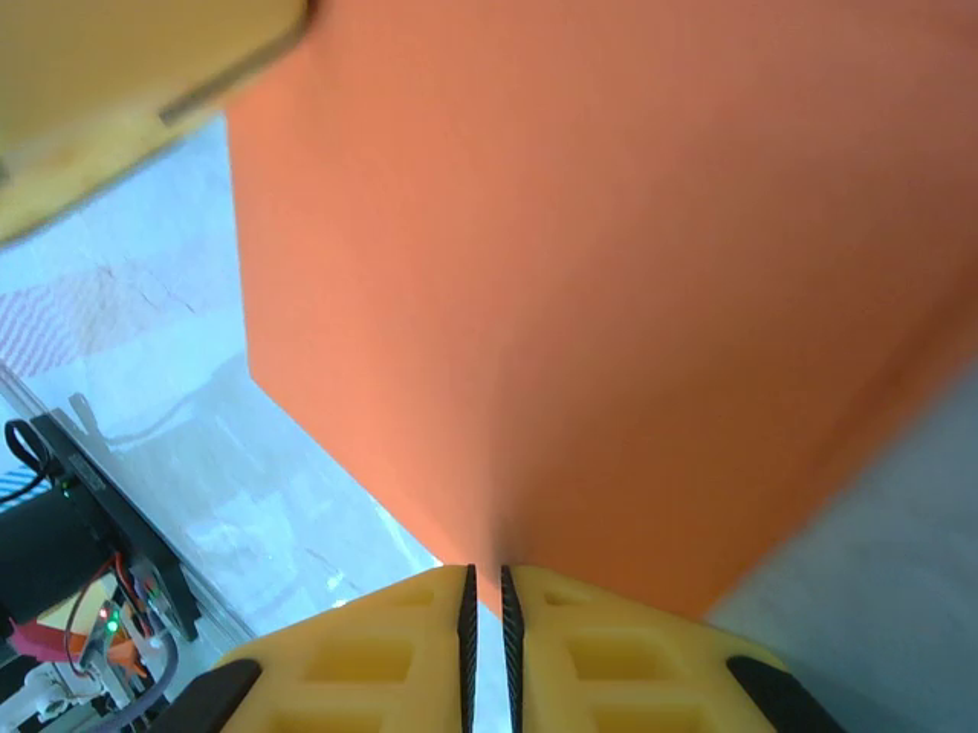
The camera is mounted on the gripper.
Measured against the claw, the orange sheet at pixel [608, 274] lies right.
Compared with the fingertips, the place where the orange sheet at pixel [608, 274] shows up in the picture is higher.
